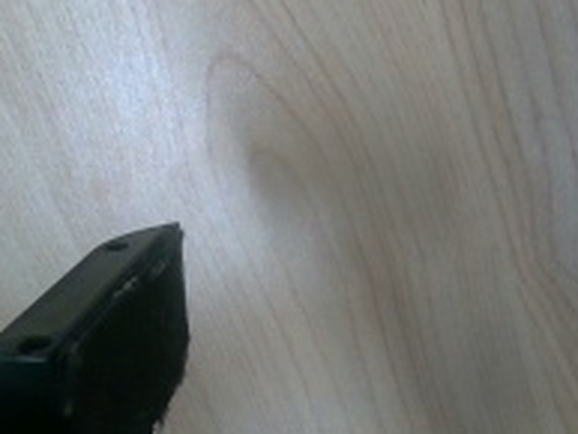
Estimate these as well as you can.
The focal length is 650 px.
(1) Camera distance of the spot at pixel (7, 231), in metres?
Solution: around 0.153 metres
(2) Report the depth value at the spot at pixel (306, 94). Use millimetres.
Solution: around 141 millimetres
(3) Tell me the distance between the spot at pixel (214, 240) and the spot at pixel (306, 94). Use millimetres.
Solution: around 39 millimetres
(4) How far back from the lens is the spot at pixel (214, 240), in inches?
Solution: around 5.9 inches
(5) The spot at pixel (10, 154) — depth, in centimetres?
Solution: around 14.8 centimetres
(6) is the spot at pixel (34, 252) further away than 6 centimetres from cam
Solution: yes
